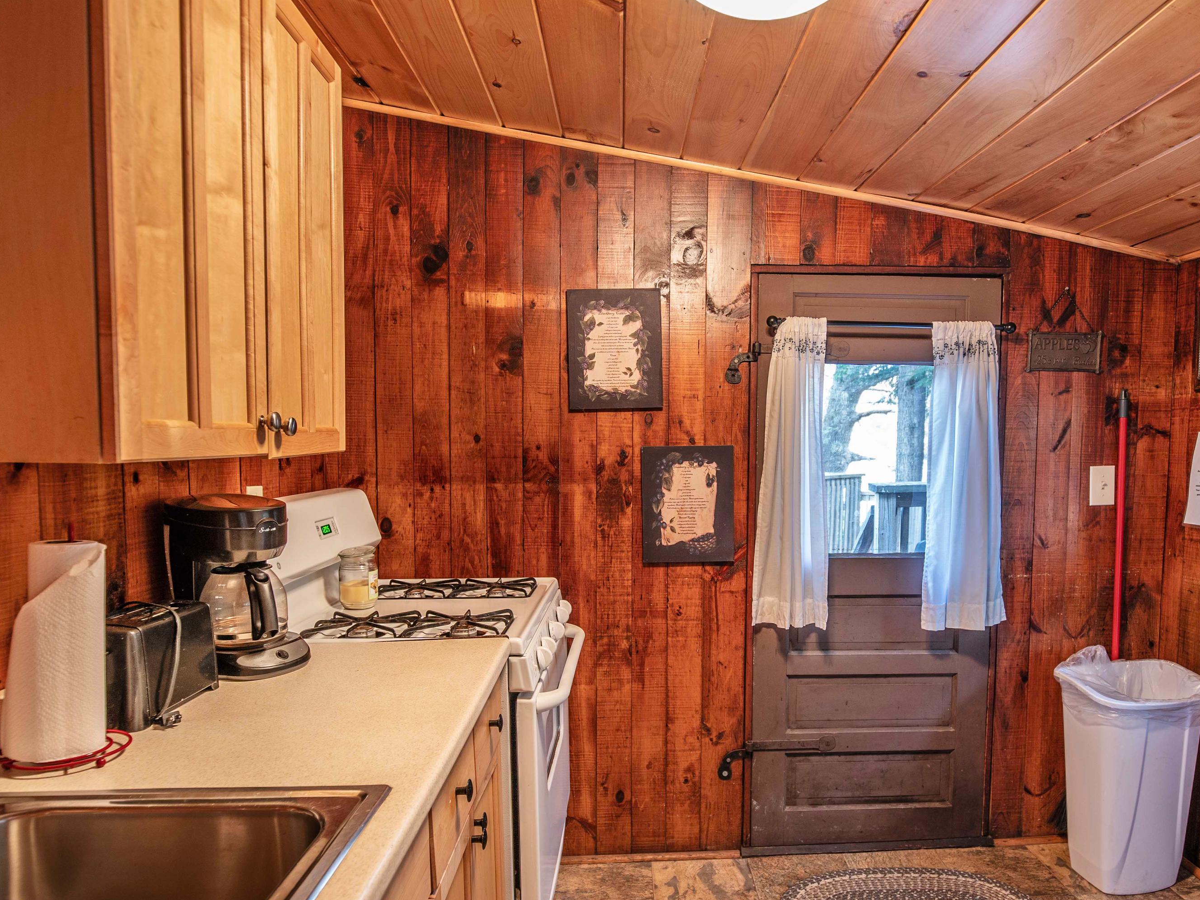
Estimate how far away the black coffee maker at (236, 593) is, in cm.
140.9
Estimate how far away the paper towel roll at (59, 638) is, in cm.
96.7
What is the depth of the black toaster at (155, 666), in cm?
117.1
